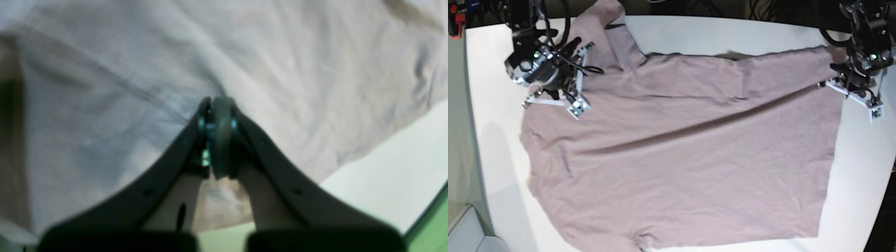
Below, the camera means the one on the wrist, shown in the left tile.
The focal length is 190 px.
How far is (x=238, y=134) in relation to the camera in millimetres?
93

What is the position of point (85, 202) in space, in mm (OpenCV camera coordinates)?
(-98, 54, 134)

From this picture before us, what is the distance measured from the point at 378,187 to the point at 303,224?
0.609 ft

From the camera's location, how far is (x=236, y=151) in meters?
0.097

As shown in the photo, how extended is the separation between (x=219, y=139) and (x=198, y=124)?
0.012 meters

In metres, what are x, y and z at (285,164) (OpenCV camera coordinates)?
(0.022, 0.014, 0.070)

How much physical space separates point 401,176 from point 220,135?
0.197 metres

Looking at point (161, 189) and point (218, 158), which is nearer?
point (161, 189)

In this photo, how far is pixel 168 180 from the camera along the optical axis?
63 mm

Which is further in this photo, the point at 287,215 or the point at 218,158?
the point at 218,158

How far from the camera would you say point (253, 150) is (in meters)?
0.078

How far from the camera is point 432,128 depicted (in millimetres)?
168

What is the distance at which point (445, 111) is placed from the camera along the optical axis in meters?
0.165

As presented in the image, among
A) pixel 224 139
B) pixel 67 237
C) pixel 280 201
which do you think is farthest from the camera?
pixel 224 139

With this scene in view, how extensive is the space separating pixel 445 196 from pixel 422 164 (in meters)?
0.074

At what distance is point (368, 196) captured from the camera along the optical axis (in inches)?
7.17

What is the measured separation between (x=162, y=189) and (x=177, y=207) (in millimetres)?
14

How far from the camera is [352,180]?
17.1 cm

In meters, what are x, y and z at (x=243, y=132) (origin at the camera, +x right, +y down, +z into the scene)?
(0.009, 0.003, 0.091)

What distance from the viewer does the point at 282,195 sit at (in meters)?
0.057

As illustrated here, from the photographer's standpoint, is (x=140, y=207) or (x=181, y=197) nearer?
(x=140, y=207)

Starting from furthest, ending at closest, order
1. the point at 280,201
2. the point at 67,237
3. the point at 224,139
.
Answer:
the point at 224,139
the point at 280,201
the point at 67,237
